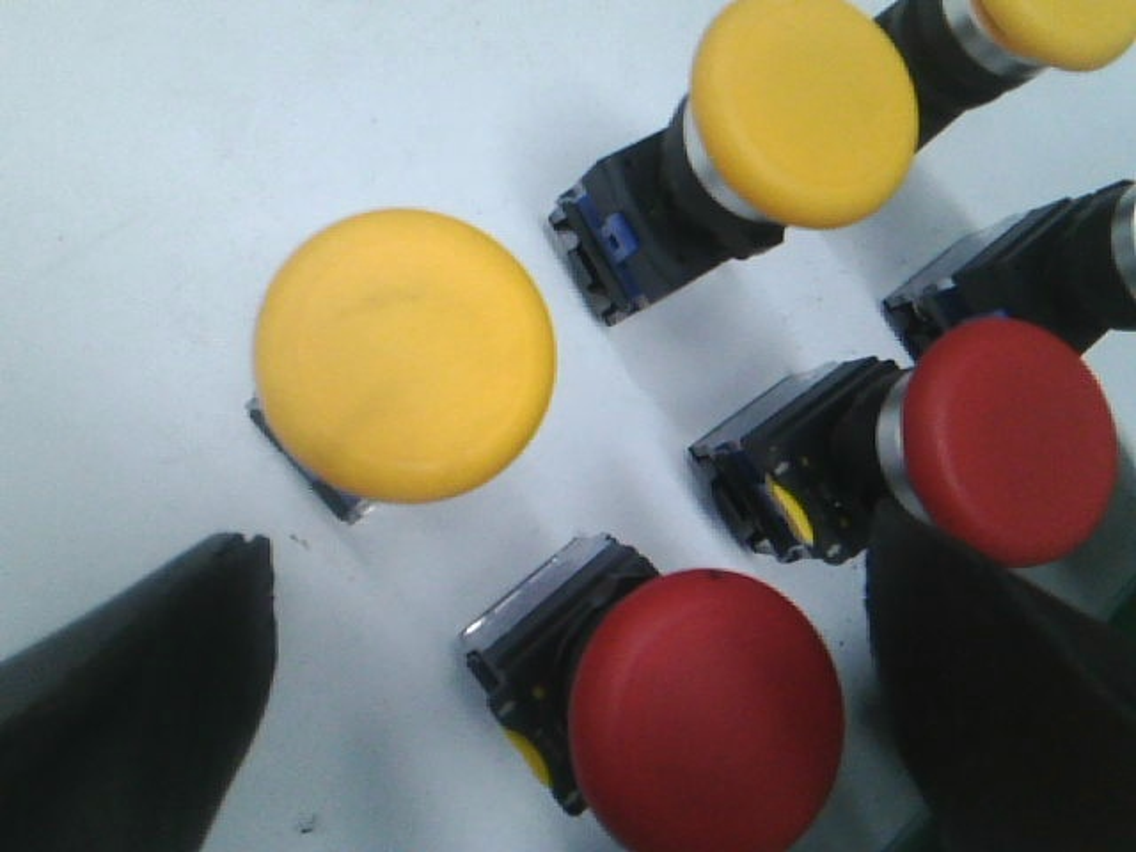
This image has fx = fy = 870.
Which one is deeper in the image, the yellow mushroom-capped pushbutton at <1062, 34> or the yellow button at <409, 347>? yellow mushroom-capped pushbutton
